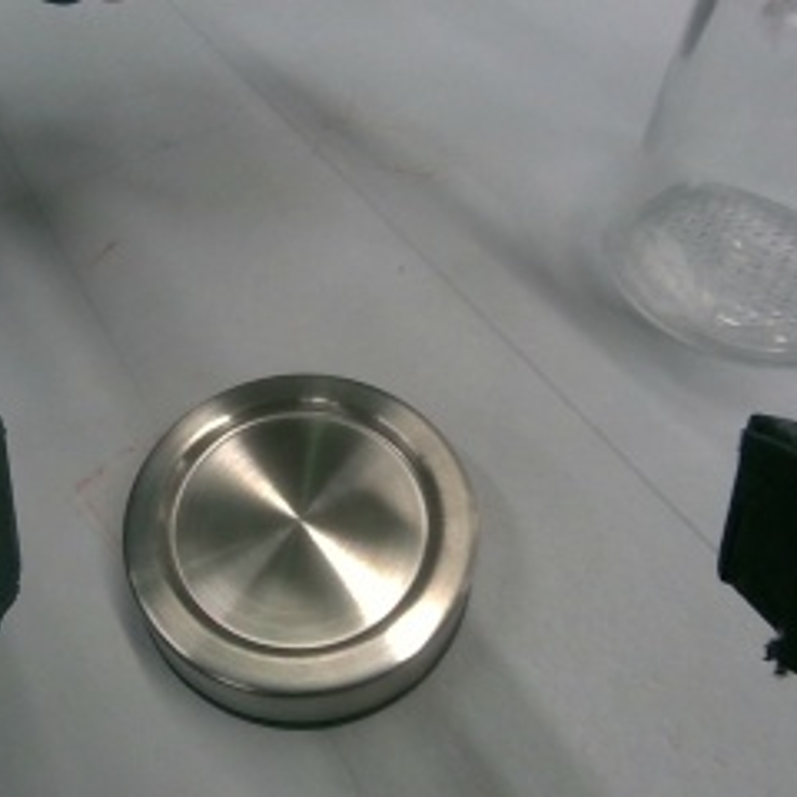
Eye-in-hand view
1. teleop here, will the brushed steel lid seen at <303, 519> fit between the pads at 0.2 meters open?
yes
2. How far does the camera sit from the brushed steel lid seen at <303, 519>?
It's roughly 14.6 centimeters from the lens.
